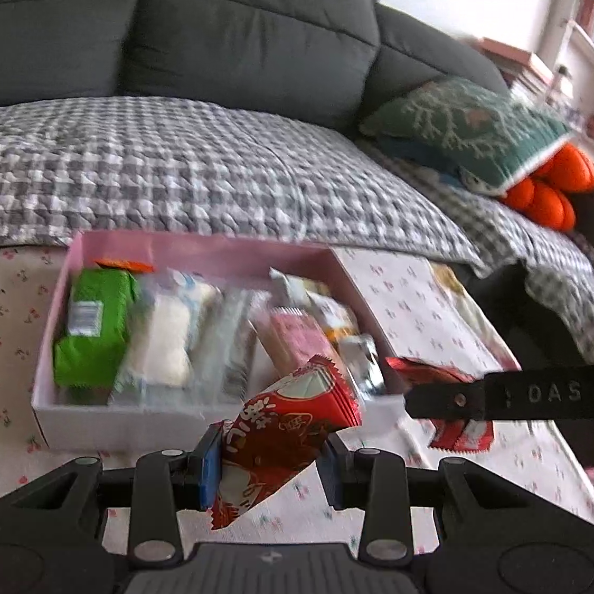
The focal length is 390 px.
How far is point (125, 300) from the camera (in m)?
0.266
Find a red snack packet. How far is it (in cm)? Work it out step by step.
Pixel: (280, 429)
Edges: (243, 407), (296, 474)
Span in the image = √((296 − 243)² + (474 − 407)²) = 85 px
True span ≈ 3.0 cm
Depth = focal length × true span / span in the image = 390 × 3.0 / 85 = 13.8 cm
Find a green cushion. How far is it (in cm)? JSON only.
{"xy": [497, 139], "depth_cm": 59.8}
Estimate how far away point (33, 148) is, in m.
0.354
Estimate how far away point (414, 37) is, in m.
0.788
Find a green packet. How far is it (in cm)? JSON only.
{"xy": [89, 353], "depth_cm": 23.2}
